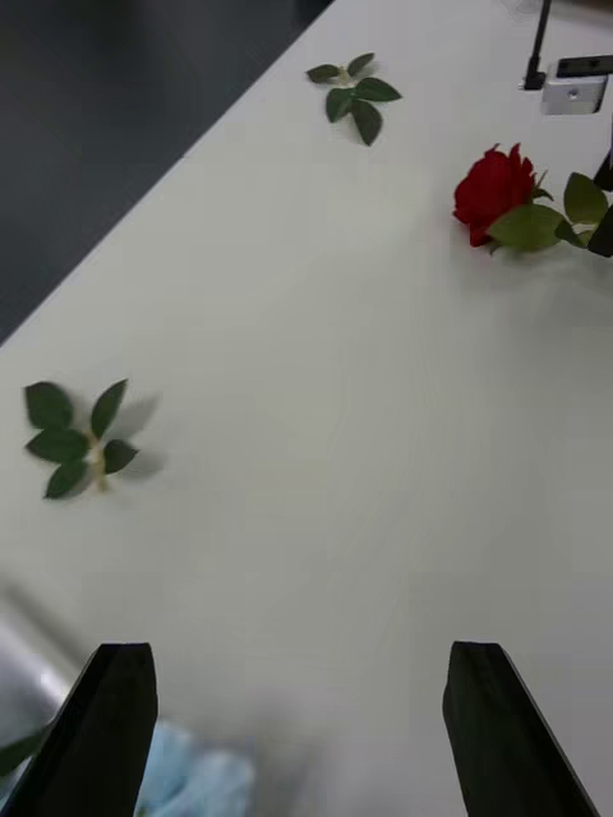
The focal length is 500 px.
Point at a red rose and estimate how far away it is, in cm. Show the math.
Location: (492, 185)
Edges: (471, 170), (509, 208)
Span in the image = sqrt((509 - 471)^2 + (208 - 170)^2) = 54 px
Actual span: about 5.0 cm
Distance = focal length * actual span / span in the image = 500 * 5.0 / 54 = 46.3 cm
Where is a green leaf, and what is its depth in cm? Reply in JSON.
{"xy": [44, 404], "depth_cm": 46.2}
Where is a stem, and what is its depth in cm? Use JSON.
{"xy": [98, 464], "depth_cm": 43.3}
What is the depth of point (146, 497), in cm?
42.0
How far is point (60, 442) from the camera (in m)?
0.442
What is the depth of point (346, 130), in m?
0.593
